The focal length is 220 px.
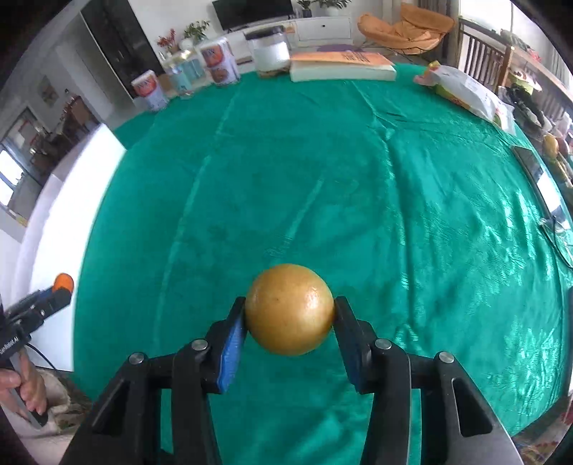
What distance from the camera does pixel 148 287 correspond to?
21.5 cm

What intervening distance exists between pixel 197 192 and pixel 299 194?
0.133 metres

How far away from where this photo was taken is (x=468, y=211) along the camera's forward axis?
0.580 feet

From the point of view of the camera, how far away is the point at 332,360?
15.3 cm

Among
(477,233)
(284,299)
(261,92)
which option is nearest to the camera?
(284,299)

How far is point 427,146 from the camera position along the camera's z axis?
0.728ft

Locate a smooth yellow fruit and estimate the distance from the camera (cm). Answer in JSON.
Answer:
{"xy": [289, 309], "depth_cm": 9.5}

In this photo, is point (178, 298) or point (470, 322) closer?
point (470, 322)

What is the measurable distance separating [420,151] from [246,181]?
21.9cm

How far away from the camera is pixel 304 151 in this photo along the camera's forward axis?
0.251 metres

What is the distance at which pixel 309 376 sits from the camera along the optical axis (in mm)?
151

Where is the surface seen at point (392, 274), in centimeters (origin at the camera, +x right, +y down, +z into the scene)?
(8.7, 2.4, 17.2)

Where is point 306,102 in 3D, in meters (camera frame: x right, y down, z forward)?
(0.027, -0.232, 0.302)

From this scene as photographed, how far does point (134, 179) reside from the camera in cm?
31.9

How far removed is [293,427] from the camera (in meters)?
0.133

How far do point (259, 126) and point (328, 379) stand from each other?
32.7 centimetres

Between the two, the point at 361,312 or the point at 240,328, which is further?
the point at 361,312

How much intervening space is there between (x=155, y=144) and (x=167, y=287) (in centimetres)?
32.4

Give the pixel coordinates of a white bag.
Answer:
(472, 93)
